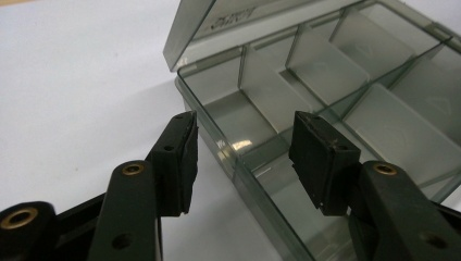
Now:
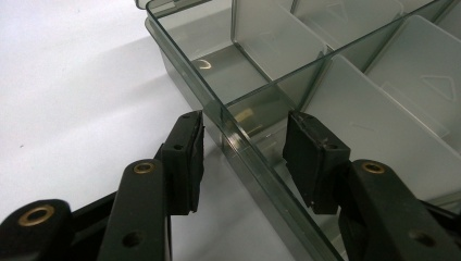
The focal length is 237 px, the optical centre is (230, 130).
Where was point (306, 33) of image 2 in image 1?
[293, 97]
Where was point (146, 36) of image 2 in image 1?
[169, 79]
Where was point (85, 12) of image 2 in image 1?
[121, 56]
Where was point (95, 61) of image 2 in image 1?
[129, 99]
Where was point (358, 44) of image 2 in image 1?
[331, 106]
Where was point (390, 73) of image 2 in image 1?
[362, 123]
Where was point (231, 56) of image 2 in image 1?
[237, 99]
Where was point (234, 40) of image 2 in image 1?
[240, 87]
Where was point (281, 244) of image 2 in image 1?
[269, 253]
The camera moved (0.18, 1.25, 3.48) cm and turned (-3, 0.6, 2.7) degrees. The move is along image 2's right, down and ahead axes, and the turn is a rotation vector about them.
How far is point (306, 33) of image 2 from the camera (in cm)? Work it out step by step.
Match in image 1: (293, 97)
Lens distortion: small
Corrected for the turn = (293, 97) rotated by (3, -0.6, -2.7) degrees = (289, 81)
Parallax in y = 81 - 33 = 48 px
Pixels from centre = 81 - 130 = -49 px
Depth = (focal length * move down - pixels from centre * move ahead) / parallax = (237 * 1.25 - (-49) * 3.48) / 48 = (296.25 - (-170.52)) / 48 = 466.77 / 48 = 9.7 cm
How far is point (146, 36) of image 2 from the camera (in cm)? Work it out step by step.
Match in image 1: (169, 79)
Lens distortion: small
Corrected for the turn = (169, 79) rotated by (3, -0.6, -2.7) degrees = (163, 69)
Parallax in y = 69 - 36 = 33 px
Pixels from centre = 69 - 130 = -61 px
Depth = (focal length * move down - pixels from centre * move ahead) / parallax = (237 * 1.25 - (-61) * 3.48) / 33 = (296.25 - (-212.28)) / 33 = 508.53 / 33 = 15.4 cm
